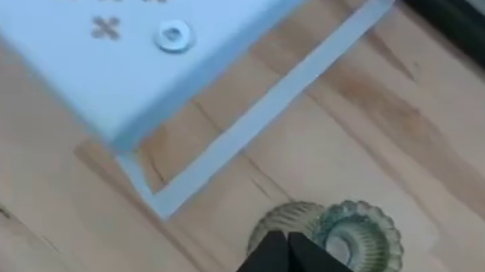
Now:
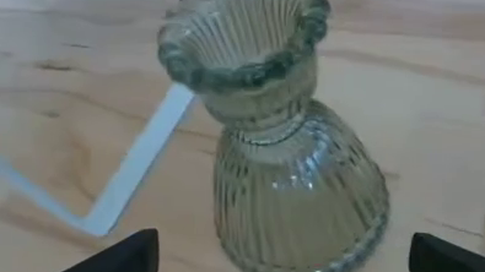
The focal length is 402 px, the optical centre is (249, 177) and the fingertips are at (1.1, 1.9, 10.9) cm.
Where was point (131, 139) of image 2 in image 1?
[205, 142]
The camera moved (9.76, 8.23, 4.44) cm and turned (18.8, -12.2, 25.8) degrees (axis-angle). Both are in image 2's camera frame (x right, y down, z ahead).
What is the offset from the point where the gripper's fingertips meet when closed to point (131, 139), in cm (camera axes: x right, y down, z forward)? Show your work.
Match in image 1: (205, 142)
Lens distortion: small
Corrected for the turn = (205, 142) rotated by (-18.8, 12.2, -25.8) degrees = (308, 276)
Parallax in x = 308 - 131 = 177 px
Pixels from centre = 308 - 249 = 59 px
Depth = (focal length × move right - pixels from centre × move ahead) / parallax = (402 × 9.76 - 59 × 4.44) / 177 = (3923.52 - 261.96) / 177 = 3661.56 / 177 = 20.7 cm
Right of the camera = (x - centre x) × depth / focal length = (131 - 249) × 20.7 / 402 = -6.1 cm
Down from the camera = (y - centre y) × depth / focal length = (139 - 177) × 20.7 / 402 = -2.0 cm
From the fingertips = (right, down, depth) - fingertips = (-6.1, -2.0, 20.7) - (1.1, 1.9, 10.9) = (-7.2, -3.9, 9.8) cm
Would the fingertips close on that exact spot? no
